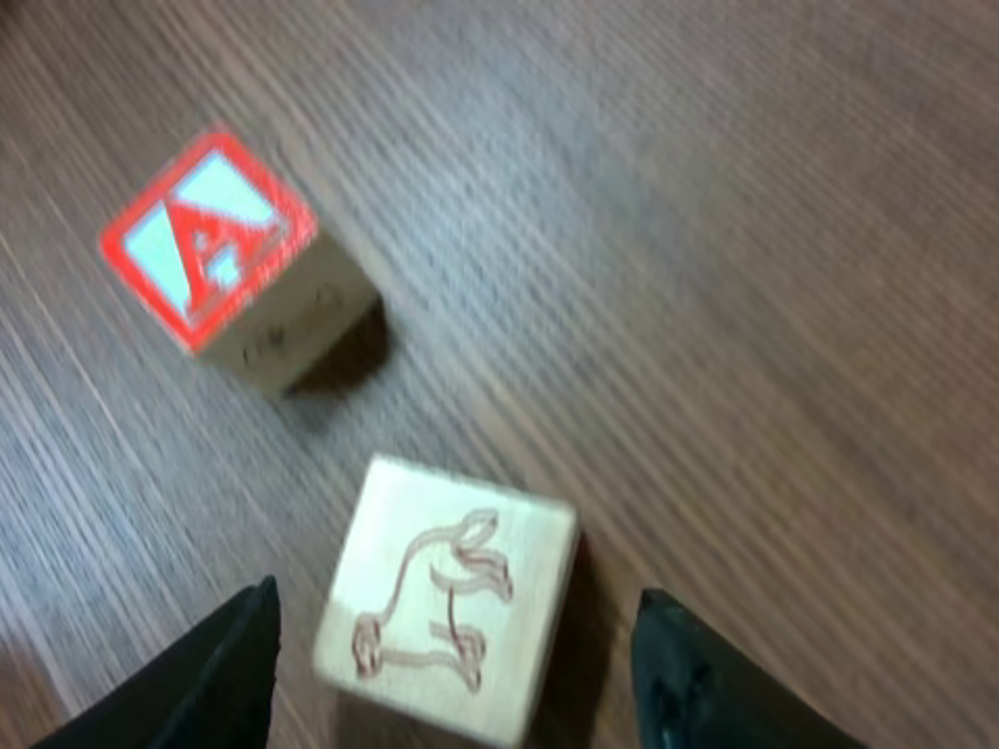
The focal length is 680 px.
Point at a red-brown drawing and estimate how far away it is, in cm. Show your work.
Pixel: (465, 537)
Endpoints: (413, 667), (468, 514)
Size in pixels = √((468 − 413)² + (667 − 514)²) = 163 px
Real size ≈ 2.1 cm
Distance from the camera = focal length × real size / size in pixels = 680 × 2.1 / 163 = 8.8 cm
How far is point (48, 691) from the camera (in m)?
0.127
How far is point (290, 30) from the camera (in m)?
0.155
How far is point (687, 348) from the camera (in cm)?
11.9
